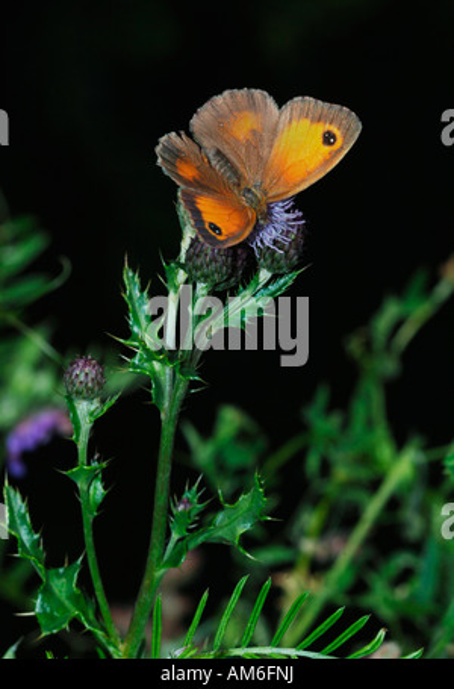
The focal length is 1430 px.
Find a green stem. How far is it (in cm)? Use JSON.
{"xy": [158, 514], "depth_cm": 28.9}
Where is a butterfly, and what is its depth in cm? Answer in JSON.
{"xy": [251, 158], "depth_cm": 31.1}
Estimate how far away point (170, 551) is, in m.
0.290
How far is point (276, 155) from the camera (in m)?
0.307
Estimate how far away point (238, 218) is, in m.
0.293
